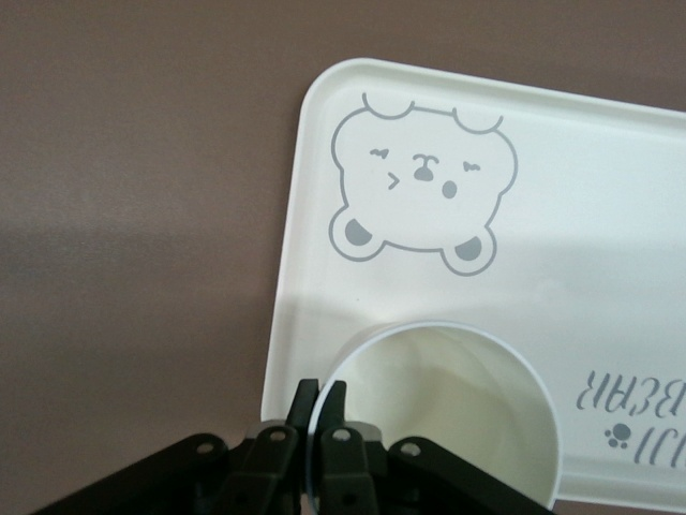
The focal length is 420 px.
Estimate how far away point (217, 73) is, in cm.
22.2
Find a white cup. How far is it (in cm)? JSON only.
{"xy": [442, 381], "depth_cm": 20.6}
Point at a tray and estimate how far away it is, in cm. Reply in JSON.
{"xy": [516, 211], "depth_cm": 23.2}
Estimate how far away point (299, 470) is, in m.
0.124
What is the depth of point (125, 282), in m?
0.225
